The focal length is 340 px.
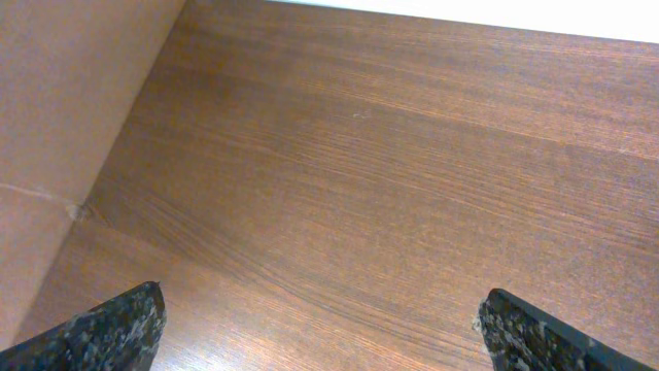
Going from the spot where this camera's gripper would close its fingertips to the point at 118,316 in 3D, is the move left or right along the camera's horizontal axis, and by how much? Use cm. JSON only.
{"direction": "left", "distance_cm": 4.6}

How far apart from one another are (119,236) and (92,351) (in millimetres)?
499

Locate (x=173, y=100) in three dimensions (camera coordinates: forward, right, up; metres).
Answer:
(0.542, -0.256, 0.139)

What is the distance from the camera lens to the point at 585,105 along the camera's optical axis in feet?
1.281

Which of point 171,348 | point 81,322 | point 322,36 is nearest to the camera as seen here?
point 81,322

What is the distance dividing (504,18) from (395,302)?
15.30 inches

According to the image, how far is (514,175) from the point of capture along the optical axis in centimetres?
38.6

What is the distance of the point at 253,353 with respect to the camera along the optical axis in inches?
15.58

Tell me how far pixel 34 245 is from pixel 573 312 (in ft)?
2.255

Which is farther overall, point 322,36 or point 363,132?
point 322,36

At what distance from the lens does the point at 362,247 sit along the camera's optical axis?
1.320 ft

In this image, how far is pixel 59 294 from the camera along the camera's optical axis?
48.4 centimetres

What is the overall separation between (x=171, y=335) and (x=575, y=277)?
1.560ft

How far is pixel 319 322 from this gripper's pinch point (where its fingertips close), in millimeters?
319

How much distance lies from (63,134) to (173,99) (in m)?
0.159

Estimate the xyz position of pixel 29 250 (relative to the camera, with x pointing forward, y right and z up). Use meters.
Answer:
(0.471, -0.429, -0.092)

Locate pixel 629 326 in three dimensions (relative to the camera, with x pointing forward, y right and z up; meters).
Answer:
(0.321, 0.290, -0.136)

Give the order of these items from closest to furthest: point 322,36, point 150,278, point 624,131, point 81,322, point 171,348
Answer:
point 81,322 → point 624,131 → point 171,348 → point 150,278 → point 322,36

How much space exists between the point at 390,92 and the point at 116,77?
1.401ft

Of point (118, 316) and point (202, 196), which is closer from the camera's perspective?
point (118, 316)

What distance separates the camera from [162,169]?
0.505 m

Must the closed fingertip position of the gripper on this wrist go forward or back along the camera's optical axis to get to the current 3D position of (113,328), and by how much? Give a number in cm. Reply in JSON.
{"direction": "back", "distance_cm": 2.4}

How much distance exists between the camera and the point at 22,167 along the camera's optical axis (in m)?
0.437

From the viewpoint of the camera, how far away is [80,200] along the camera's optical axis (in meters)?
0.518

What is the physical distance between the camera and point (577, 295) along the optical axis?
1.109 ft

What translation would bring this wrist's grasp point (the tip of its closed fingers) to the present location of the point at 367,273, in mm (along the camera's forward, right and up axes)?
(297, 44, -69)

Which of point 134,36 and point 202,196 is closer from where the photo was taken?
point 202,196
